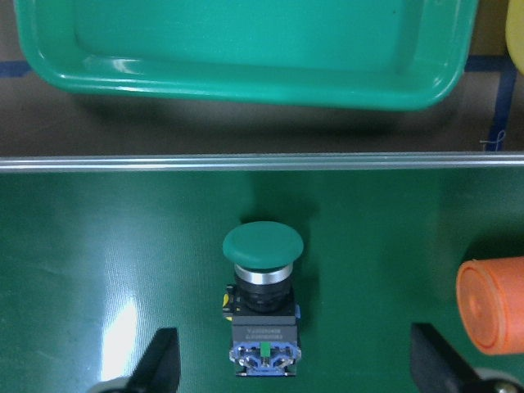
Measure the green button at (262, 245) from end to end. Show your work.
Real span ≈ 4.1 cm
Edge pixels: (223, 245), (303, 245)
Apparent span = 303 - 223 = 80 px
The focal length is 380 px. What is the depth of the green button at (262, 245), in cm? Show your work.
Distance = focal length * real span / apparent span = 380 * 4.1 / 80 = 19.5 cm
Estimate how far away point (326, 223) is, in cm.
19.7
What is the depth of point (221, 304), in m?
0.213
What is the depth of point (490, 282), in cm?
17.5
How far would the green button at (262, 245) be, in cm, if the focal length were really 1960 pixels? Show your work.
Distance = focal length * real span / apparent span = 1960 * 4.1 / 80 = 100.4 cm
